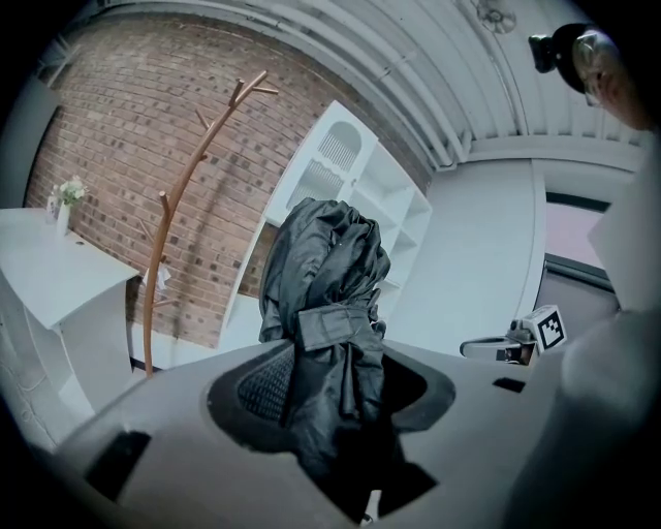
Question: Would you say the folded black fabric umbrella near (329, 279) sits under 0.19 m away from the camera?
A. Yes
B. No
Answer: A

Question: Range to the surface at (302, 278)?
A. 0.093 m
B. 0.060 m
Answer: A

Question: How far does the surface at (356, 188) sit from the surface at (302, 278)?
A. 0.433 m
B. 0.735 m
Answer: B

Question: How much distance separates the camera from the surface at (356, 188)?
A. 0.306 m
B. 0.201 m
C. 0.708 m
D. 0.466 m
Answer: C

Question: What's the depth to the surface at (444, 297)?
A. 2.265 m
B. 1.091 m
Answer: B

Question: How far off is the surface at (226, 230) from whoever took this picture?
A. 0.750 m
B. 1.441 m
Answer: A

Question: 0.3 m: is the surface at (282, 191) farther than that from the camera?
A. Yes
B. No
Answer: A

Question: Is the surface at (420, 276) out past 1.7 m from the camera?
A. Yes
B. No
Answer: B

